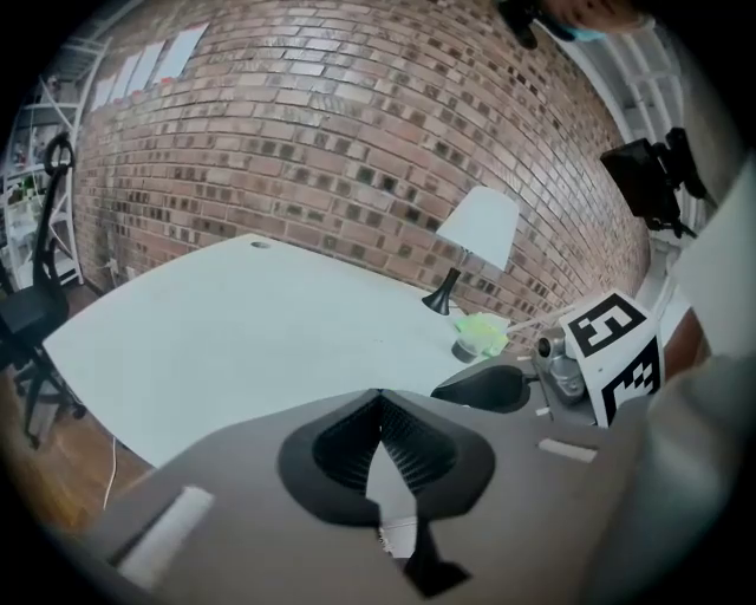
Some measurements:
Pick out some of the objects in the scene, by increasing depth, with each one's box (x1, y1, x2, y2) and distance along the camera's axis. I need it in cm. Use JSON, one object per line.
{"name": "clear plastic cup", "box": [452, 325, 498, 363], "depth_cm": 32.0}
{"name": "white table lamp", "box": [422, 187, 519, 315], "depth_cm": 36.3}

